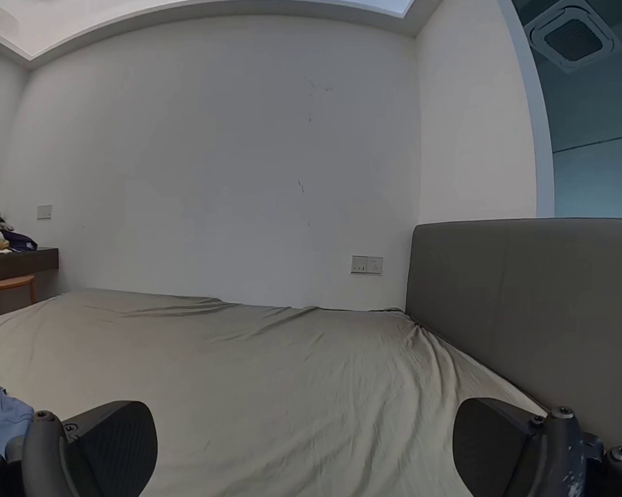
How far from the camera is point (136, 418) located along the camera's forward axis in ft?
0.210

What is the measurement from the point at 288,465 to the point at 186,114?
1665mm

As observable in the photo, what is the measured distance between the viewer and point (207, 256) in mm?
1378

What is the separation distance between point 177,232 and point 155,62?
1.178 metres

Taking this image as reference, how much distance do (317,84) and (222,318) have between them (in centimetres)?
137.2

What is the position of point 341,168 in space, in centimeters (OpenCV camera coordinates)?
(16.5, -44.1, 142.0)

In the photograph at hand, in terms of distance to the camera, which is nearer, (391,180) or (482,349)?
(482,349)

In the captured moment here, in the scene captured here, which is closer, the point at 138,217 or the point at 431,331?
the point at 431,331

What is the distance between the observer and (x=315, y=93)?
1.394m

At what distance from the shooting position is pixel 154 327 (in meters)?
0.904

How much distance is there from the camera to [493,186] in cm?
85.2

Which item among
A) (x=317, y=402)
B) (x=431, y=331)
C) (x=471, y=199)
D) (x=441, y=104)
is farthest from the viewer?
(x=441, y=104)

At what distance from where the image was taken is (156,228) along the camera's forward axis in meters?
1.345

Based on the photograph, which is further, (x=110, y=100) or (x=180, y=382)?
(x=110, y=100)

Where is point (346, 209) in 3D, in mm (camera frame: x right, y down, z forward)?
(192, -211, 1430)

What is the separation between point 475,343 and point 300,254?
94.5 centimetres

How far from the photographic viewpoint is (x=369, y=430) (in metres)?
0.461

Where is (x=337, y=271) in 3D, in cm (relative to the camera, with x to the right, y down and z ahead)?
(14.4, 12.5, 143.8)

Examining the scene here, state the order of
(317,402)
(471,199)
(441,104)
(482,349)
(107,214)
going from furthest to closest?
(107,214) → (441,104) → (471,199) → (482,349) → (317,402)

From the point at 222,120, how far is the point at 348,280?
1142 millimetres

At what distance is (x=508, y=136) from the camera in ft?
2.476

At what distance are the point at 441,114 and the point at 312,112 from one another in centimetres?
70.5

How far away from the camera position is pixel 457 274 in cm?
96.6
